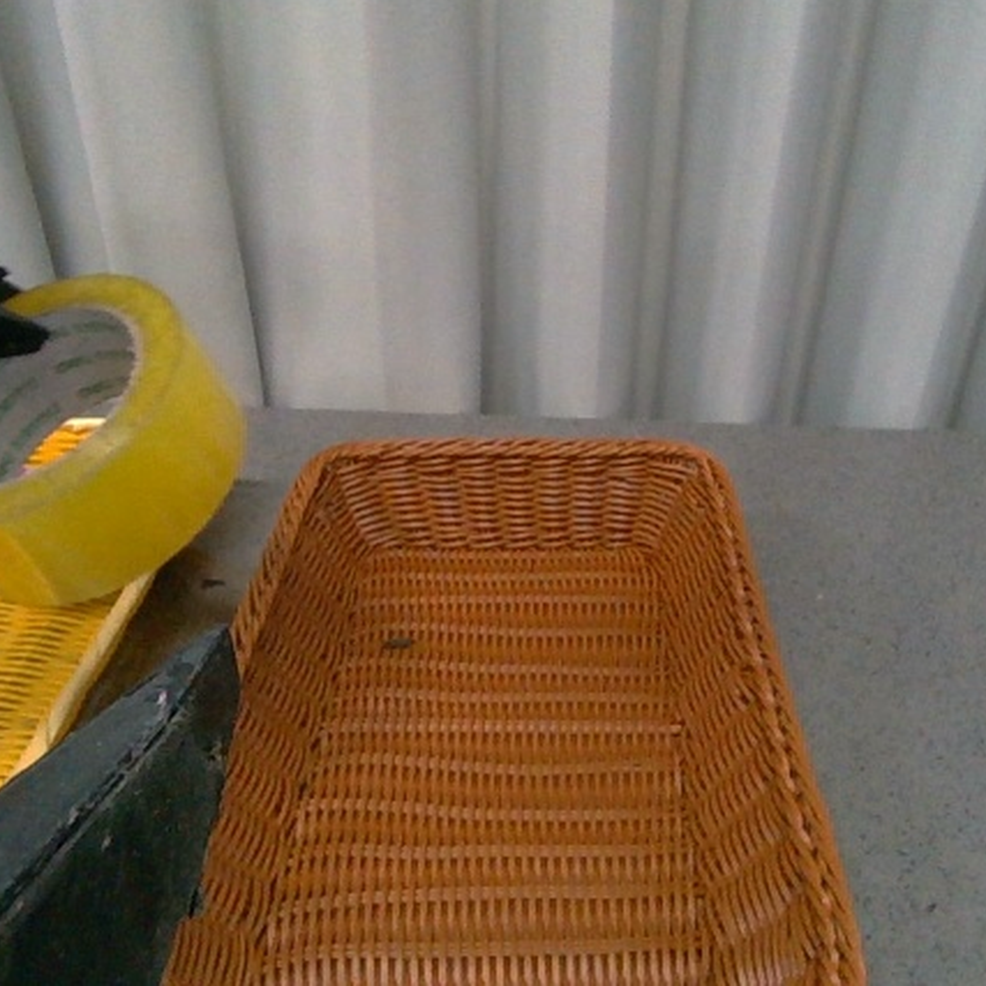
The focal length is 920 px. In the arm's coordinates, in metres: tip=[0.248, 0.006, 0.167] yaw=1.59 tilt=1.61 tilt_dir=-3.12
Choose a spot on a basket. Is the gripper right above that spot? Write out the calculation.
Basket: pixel (518, 765)
Spot straight below the gripper: below the picture
Gap right in the picture ≈ -0.015 m
Gap up in the picture ≈ 0.220 m
Picture right, in the arm's axes = (cos(yaw), sin(yaw)) = (cos(1.59), sin(1.59)) = (-0.019, 1.000)
Picture up, in the arm's axes = (-sin(yaw), cos(yaw)) = (-1.000, -0.019)
Move = gap right × picture right + gap up × picture up = -0.015 × (-0.019, 1.000) + 0.220 × (-1.000, -0.019) = (-0.220, -0.019) m
Target = tip + move = (0.248, 0.006) + (-0.220, -0.019) = (0.028, -0.013) m
Length of the move = √((-0.220)² + (-0.019)²) = 0.221 m
Lined up (within 0.02 m)? 0.221 ≥ 0.02, so no
